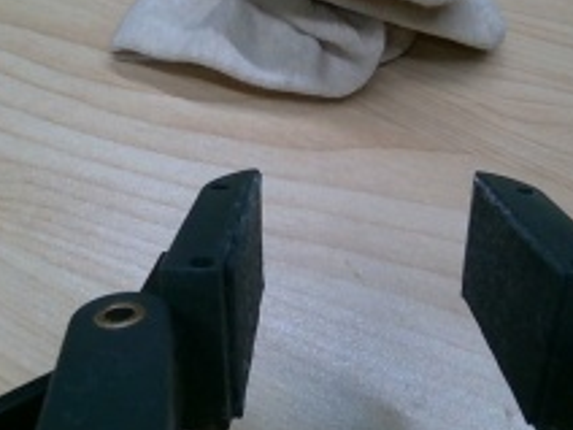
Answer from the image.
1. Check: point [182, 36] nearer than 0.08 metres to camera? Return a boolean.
false
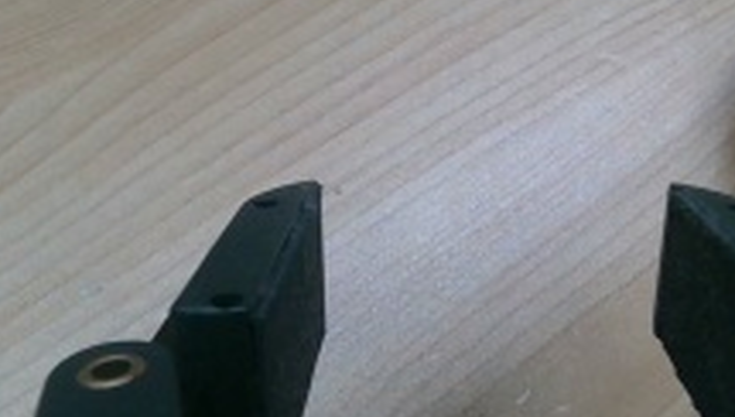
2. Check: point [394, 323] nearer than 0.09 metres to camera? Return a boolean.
false
